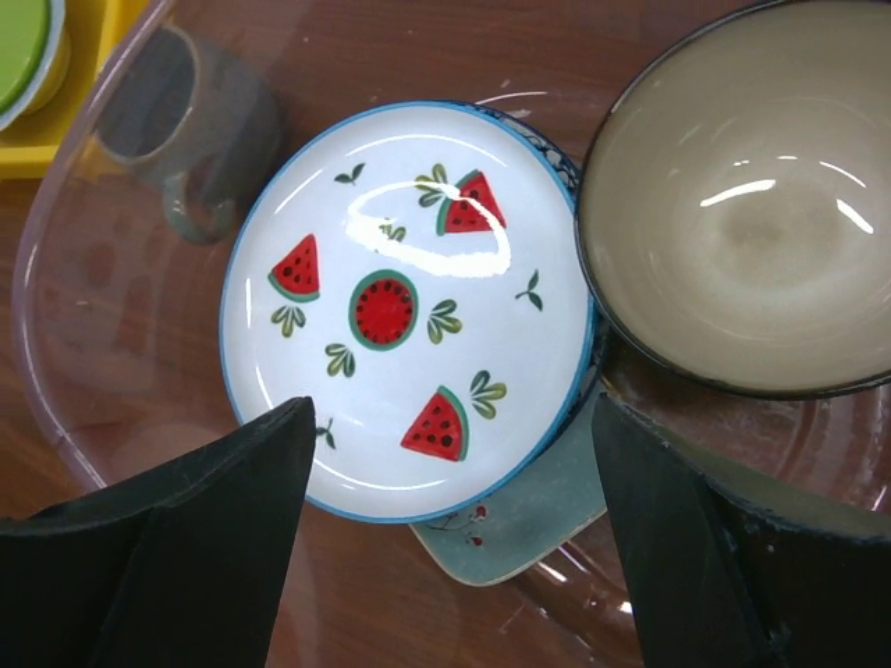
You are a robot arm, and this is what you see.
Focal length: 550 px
If the robot was trying to centre the tan round bowl at [734, 208], did its aim overshoot to the right? -> No.
If this image were displayed mirrored, would the mug at [190, 121] show up on the left or right half? -> Right.
Hooking the mug at [190, 121] and towing it leftward across the picture would take it which way, away from the centre or toward the centre? -> Away from the centre.
